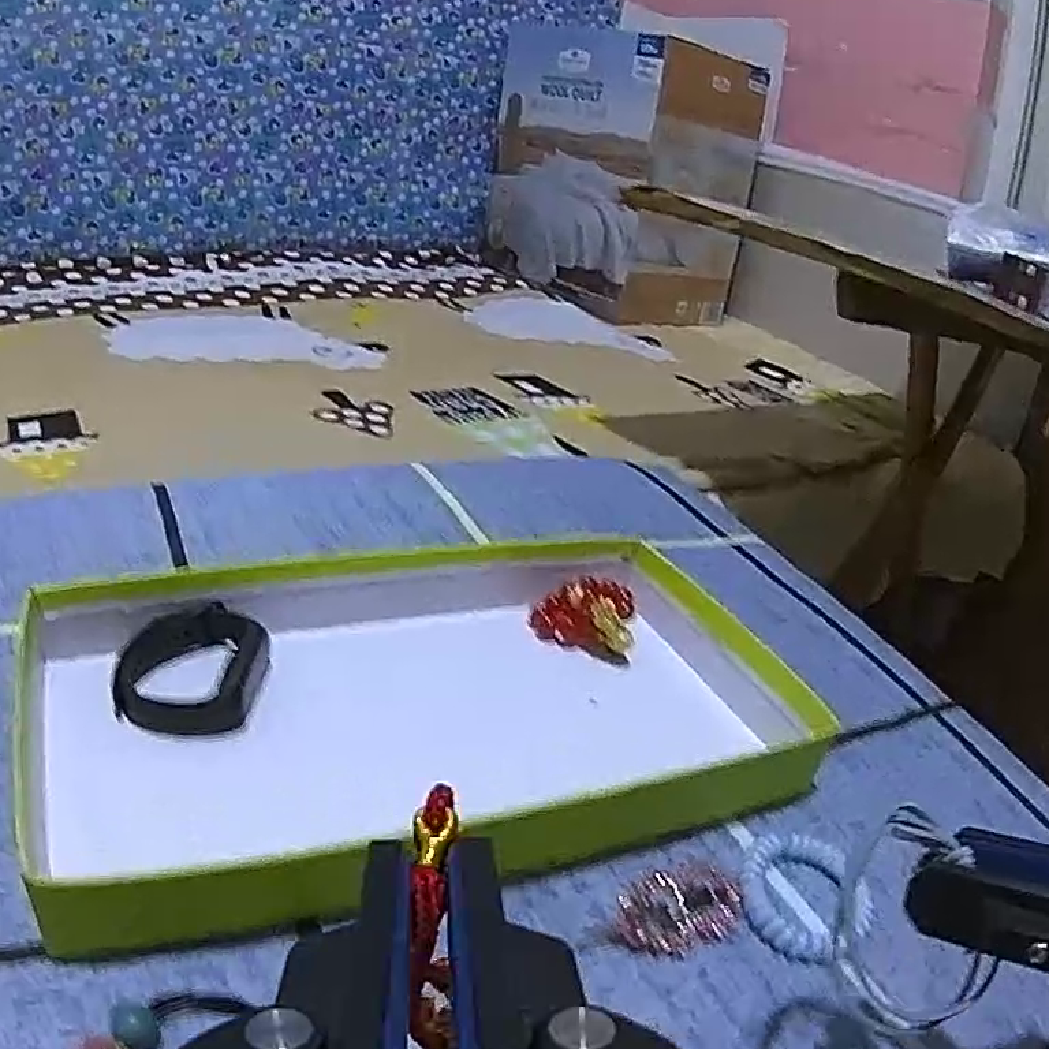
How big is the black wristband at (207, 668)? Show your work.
Physical span ≈ 5.8 cm
Opposite edges: (115, 668), (267, 668)
Apparent span = 267 - 115 = 152 px
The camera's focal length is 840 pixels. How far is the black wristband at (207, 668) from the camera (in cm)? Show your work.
Depth = focal length × physical span / apparent span = 840 × 5.8 / 152 = 32.1 cm
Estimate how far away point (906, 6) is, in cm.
96.0
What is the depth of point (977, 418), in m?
1.09
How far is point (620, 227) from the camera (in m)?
1.23
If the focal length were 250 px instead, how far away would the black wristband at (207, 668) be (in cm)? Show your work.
Depth = focal length × physical span / apparent span = 250 × 5.8 / 152 = 9.5 cm
